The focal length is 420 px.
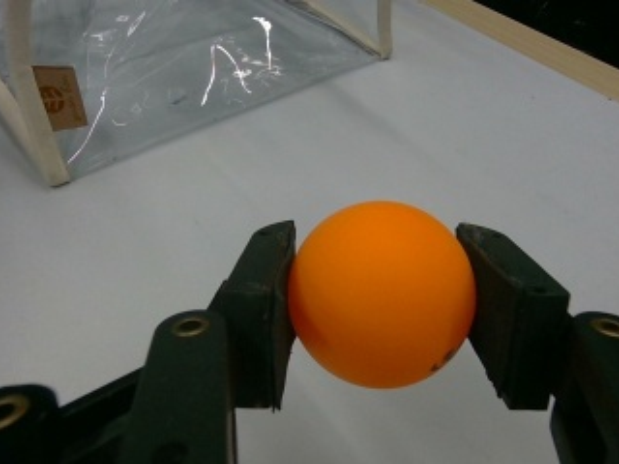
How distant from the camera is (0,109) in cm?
26.3

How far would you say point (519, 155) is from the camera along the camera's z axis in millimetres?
251

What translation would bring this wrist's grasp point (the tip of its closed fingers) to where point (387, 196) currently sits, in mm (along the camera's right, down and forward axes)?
(26, -28, 117)

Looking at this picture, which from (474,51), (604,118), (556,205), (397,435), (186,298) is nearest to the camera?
(397,435)

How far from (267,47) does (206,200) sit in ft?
0.567

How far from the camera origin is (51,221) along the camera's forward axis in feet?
0.715

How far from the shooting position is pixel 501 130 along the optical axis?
0.877 feet

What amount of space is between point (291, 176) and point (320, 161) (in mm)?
22

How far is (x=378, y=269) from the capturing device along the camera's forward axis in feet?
0.234

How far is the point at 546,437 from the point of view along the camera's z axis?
0.482 ft

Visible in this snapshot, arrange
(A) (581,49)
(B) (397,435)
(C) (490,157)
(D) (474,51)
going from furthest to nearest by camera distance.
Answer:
(A) (581,49) > (D) (474,51) > (C) (490,157) > (B) (397,435)

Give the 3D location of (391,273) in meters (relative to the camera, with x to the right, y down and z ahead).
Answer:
(0.014, 0.007, 0.071)

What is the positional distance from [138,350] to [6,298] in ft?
0.218

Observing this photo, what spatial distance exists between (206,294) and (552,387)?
148mm

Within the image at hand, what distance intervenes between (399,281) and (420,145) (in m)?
0.204

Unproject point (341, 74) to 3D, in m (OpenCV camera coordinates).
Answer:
(0.024, -0.117, 0.311)

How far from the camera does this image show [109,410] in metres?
0.065

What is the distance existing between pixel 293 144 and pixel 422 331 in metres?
0.204

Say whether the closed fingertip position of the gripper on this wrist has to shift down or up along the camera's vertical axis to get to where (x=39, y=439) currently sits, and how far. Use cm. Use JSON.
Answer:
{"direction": "down", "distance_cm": 1.7}

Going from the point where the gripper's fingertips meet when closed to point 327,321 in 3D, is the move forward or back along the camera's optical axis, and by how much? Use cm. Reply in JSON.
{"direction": "back", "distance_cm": 3.8}

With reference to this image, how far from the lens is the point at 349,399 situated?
0.159m

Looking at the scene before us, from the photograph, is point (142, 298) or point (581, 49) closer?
point (142, 298)

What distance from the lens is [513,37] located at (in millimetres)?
398

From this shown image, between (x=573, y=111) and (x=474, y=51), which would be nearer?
(x=573, y=111)

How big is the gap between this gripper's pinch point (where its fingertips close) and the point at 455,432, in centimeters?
8.4

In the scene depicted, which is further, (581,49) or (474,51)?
(581,49)

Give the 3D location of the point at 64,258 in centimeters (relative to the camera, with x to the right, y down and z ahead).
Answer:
(-11.3, 1.2, 20.3)
